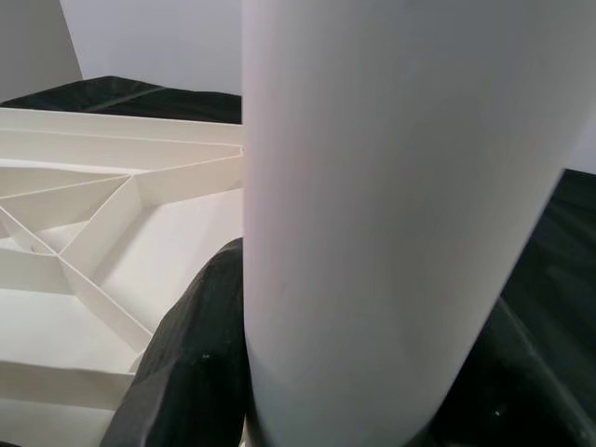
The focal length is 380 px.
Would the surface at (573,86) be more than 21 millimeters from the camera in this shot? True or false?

true

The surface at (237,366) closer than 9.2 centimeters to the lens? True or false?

true

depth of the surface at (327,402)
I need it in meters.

~0.055 meters

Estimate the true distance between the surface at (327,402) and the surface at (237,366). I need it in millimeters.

~15 millimeters

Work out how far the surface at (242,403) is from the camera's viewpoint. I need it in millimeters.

~61 millimeters

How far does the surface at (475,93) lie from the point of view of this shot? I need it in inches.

~1.7 inches

